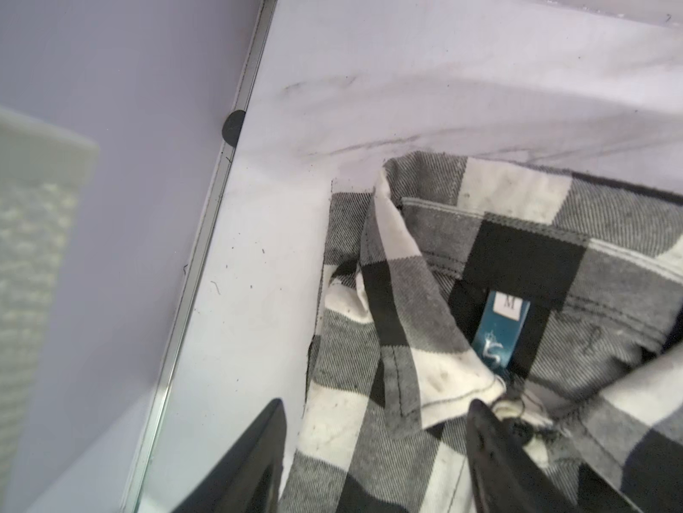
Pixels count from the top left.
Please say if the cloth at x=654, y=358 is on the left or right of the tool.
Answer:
right
